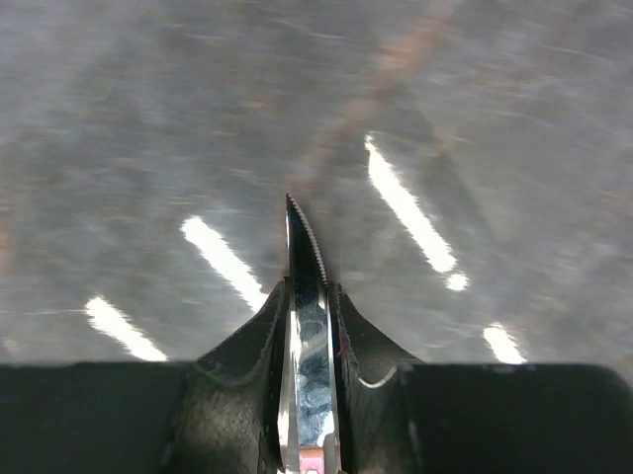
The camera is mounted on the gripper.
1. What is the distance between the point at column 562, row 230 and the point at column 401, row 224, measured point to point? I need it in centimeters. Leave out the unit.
6.1
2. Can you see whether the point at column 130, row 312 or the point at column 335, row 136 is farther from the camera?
point at column 130, row 312
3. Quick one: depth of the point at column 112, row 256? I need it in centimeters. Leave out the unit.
14.7
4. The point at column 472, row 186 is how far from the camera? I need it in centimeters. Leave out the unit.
13.7
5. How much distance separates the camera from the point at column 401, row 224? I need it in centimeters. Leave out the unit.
14.2
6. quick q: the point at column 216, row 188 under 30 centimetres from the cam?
yes
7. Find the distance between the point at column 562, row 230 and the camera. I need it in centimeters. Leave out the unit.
14.3
